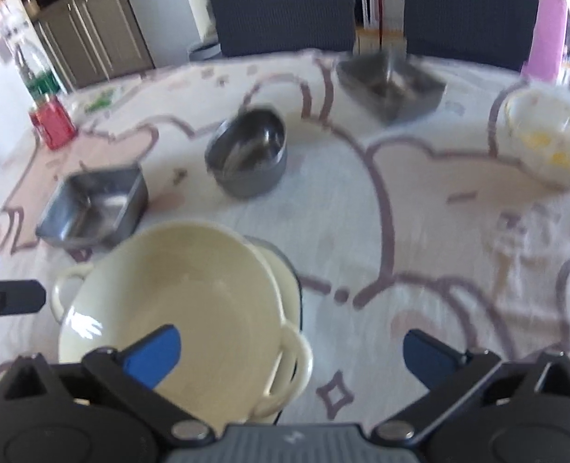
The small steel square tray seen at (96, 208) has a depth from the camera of 0.411 metres.
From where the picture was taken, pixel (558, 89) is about 0.441 metres away.
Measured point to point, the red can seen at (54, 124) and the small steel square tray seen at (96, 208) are 0.243 metres apart.
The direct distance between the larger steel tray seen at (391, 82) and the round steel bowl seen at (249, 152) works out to 0.251 metres.
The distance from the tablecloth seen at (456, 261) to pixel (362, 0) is 1.894 metres.
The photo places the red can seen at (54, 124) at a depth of 0.495 metres.
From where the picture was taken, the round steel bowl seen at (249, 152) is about 0.410 metres away.
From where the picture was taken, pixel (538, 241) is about 0.284 metres away.
